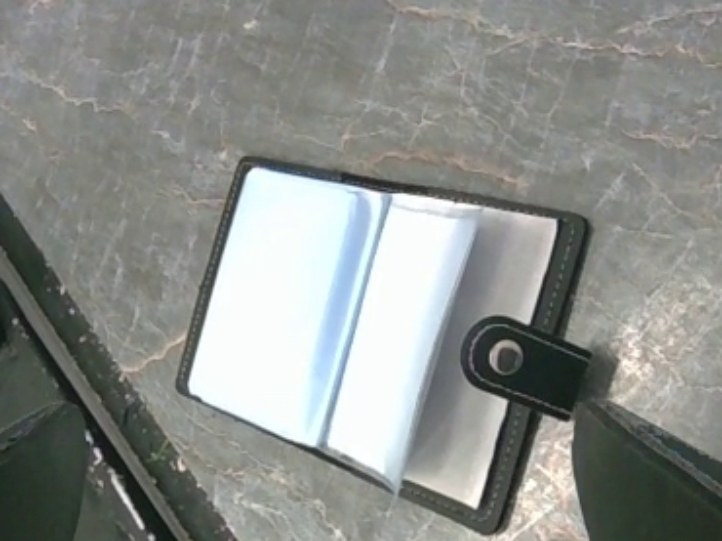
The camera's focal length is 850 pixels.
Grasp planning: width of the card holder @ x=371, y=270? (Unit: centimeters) It measures about 10.2 cm.
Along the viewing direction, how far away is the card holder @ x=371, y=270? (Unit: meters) The depth is 0.299 m.
